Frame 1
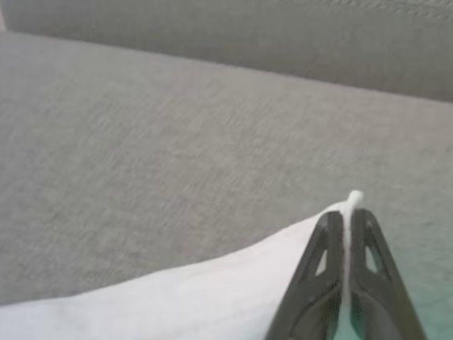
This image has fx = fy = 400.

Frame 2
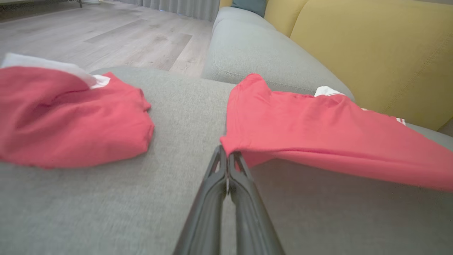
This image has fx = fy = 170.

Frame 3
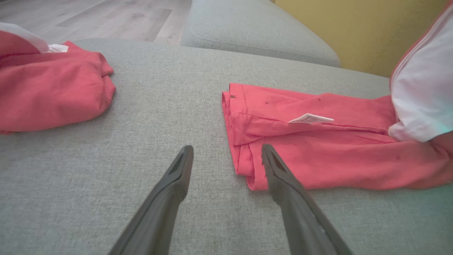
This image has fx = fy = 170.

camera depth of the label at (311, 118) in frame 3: 15.4 cm
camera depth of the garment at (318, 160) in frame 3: 15.9 cm
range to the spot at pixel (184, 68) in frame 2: 128.7 cm
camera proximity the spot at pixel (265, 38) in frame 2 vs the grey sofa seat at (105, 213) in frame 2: the grey sofa seat at (105, 213) in frame 2
